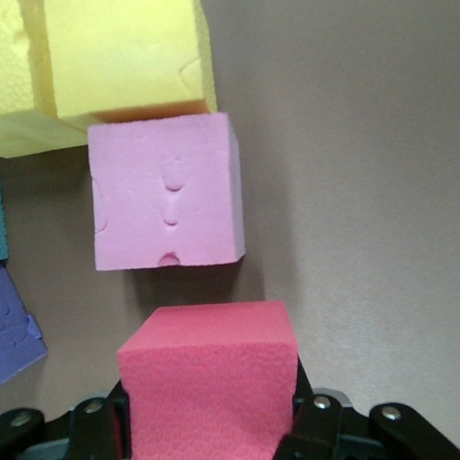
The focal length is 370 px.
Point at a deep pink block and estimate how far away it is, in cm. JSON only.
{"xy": [207, 371], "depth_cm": 11.5}
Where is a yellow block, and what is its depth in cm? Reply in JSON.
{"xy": [130, 59], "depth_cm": 15.1}
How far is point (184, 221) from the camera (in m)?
0.150
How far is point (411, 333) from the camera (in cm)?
20.6
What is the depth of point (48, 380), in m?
0.219
